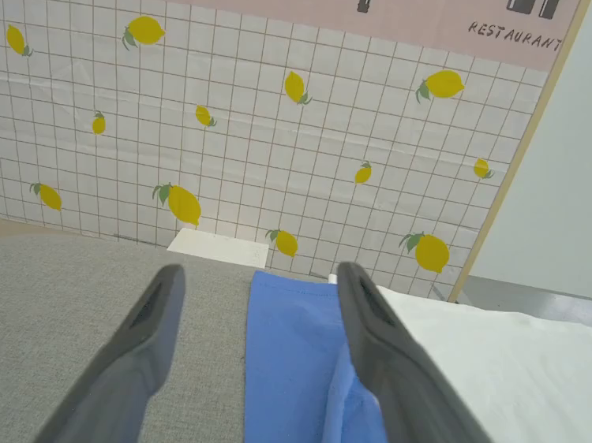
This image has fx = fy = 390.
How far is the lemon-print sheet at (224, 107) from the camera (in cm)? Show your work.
Real size ≈ 45.5 cm
Endpoints: (202, 230), (242, 14)
Size in the image = √((242 - 202)² + (230 - 14)²) = 220 px
Depth = focal length · real size / size in the image = 390 · 45.5 / 220 = 80.7 cm
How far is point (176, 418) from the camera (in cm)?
22.9
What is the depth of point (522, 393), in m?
0.285
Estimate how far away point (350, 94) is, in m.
0.754
